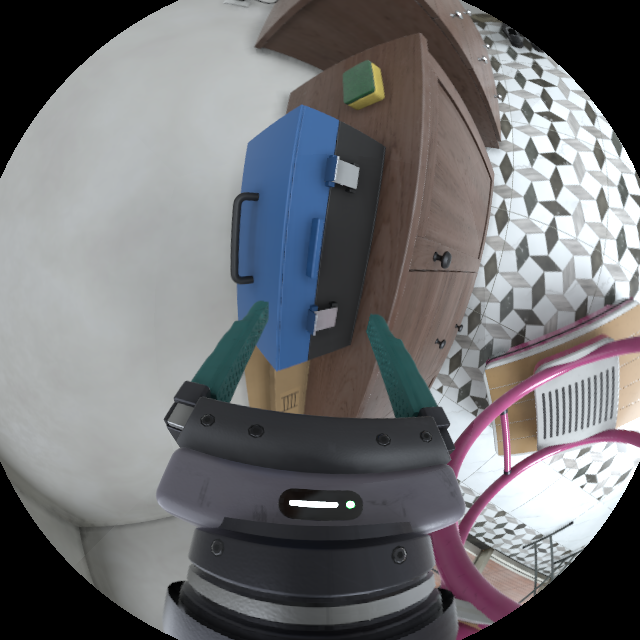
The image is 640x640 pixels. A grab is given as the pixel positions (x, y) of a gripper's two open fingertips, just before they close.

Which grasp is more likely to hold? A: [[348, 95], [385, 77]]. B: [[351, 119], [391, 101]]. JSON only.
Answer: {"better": "A", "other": "misses"}

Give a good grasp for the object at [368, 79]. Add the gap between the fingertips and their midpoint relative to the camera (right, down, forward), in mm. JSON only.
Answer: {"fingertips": [[349, 110], [387, 95]], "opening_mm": 83, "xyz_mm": [79, -358, 208]}

